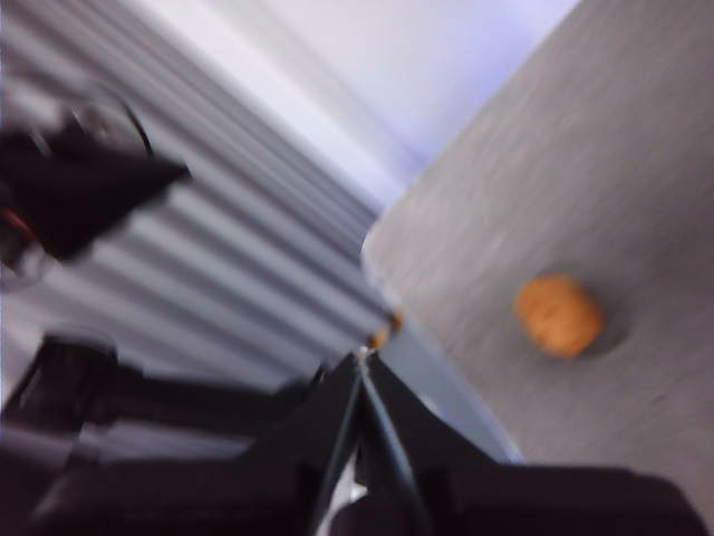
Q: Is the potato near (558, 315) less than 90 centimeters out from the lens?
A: Yep.
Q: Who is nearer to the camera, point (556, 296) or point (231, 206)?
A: Point (556, 296).
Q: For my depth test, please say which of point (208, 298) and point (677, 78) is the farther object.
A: Point (208, 298).
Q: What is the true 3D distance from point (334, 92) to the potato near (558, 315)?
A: About 107.1 centimeters.
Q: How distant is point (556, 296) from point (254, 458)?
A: About 43.0 centimeters.
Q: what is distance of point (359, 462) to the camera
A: About 13.2 centimeters.
